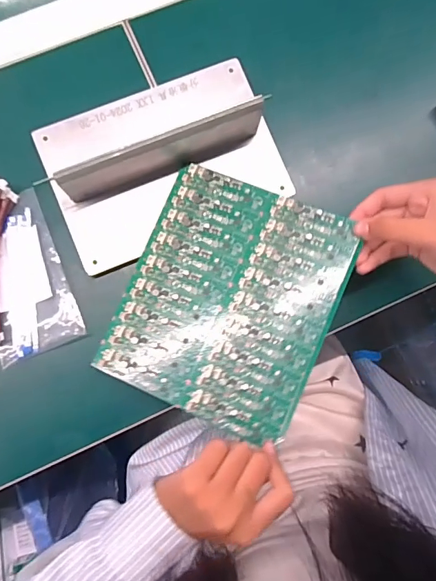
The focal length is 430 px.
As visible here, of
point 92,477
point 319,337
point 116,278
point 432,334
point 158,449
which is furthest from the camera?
point 432,334

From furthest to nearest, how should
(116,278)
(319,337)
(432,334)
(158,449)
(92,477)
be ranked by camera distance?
(432,334)
(92,477)
(158,449)
(116,278)
(319,337)

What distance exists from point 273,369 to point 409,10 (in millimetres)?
380

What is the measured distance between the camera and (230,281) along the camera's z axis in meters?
0.365

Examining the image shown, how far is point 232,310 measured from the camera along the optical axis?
0.361m

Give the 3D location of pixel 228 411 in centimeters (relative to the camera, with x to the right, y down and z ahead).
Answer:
(0.9, 9.8, 34.9)

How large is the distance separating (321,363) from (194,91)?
0.349 metres

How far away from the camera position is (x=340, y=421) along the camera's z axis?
509 millimetres

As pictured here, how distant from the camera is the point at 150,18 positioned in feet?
1.361

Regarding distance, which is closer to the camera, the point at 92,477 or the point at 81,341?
the point at 81,341

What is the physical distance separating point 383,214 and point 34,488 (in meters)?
0.492

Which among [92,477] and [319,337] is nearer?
[319,337]

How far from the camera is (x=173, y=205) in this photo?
1.249 ft

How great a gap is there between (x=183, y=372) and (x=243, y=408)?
0.058 meters

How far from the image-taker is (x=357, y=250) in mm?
349

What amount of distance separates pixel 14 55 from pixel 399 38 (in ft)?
1.227

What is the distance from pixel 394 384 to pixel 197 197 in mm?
329

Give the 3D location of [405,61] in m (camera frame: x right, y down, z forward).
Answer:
(0.186, -0.226, 0.427)

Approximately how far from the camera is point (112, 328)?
1.225 feet

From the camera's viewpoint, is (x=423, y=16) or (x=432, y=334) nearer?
(x=423, y=16)

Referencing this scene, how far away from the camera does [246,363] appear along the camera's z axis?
13.90 inches

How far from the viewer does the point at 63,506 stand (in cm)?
56.3

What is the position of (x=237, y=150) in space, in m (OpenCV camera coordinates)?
(0.018, -0.129, 0.399)
